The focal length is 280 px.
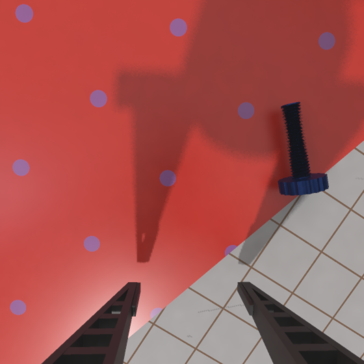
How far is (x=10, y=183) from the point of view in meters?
0.124

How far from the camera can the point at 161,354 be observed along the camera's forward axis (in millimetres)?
134

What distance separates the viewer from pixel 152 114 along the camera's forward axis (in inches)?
4.84

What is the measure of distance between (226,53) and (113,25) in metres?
0.049

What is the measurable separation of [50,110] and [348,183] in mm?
137

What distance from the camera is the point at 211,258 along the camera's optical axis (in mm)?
130

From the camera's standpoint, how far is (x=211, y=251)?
5.10 inches

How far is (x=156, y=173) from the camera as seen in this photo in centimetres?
12.5

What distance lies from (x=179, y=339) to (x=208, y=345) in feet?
0.046

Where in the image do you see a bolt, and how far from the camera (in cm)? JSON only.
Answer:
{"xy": [299, 159], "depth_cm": 11.4}

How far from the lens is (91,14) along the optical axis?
0.118 metres

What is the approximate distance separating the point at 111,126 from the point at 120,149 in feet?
0.035

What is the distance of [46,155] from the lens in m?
0.123

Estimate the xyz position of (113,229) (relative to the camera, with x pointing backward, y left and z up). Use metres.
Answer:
(-0.127, 0.031, -0.022)

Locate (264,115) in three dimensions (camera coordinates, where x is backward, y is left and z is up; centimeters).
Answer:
(-12.4, -3.6, 3.0)
